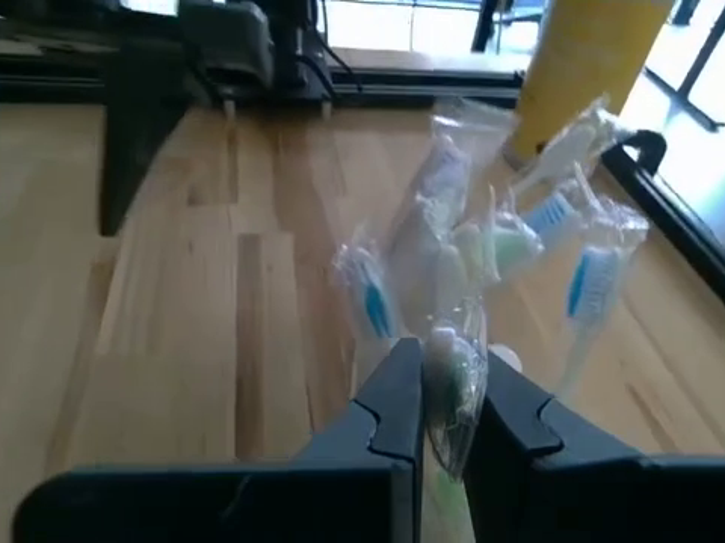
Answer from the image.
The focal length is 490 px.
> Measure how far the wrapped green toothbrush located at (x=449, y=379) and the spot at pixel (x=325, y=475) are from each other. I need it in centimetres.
5.6 centimeters
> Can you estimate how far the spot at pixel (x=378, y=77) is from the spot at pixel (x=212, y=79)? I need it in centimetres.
41.9 centimeters
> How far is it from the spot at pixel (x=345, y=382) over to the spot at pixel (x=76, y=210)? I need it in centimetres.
26.9 centimeters
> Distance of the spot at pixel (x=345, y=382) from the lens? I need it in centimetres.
31.8 centimeters
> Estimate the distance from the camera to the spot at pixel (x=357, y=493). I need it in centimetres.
3.5 centimeters
